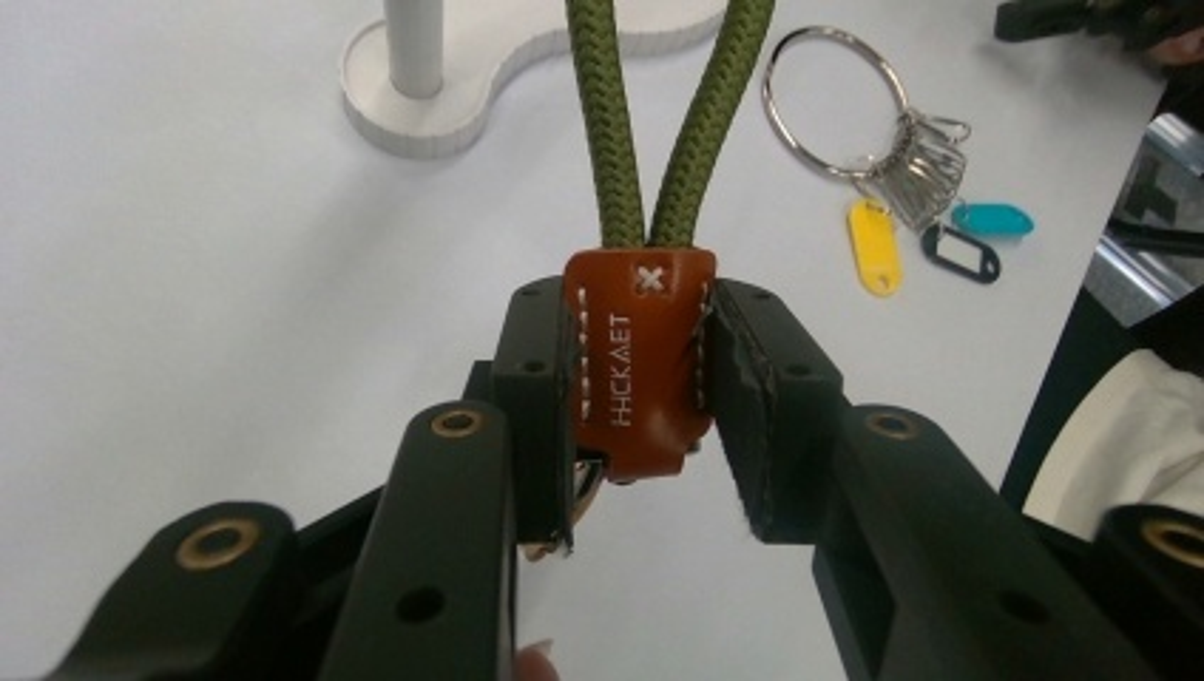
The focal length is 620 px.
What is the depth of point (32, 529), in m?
0.19
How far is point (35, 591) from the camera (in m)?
0.18
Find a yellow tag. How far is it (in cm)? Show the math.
Position in the image: (870, 231)
Edges: (865, 199), (884, 296)
Size in pixels = √((884 - 865)² + (296 - 199)²) = 99 px
Physical size ≈ 4.8 cm
Distance = focal length · physical size / size in pixels = 620 · 4.8 / 99 = 30.1 cm
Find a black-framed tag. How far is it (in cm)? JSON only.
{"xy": [949, 248], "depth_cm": 30.6}
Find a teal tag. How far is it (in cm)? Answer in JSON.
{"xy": [981, 219], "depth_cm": 31.2}
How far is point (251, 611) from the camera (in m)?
0.05
